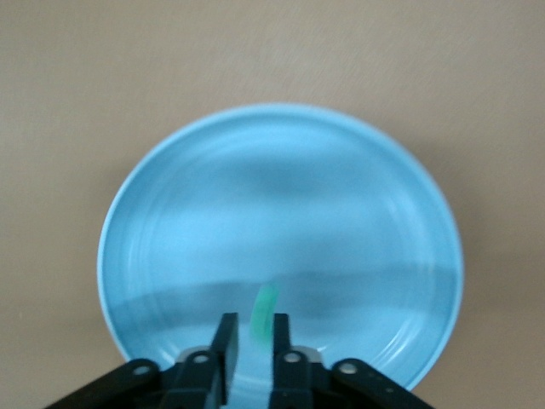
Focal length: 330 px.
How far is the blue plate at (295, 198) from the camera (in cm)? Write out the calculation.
Real span ≈ 19.1 cm
Edge pixels: (98, 278), (456, 230)
Span in the image = √((456 − 98)² + (278 − 230)²) = 361 px
Depth = focal length × real span / span in the image = 330 × 19.1 / 361 = 17.5 cm
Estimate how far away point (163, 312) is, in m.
0.201
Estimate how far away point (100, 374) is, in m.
0.227
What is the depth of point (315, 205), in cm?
18.5
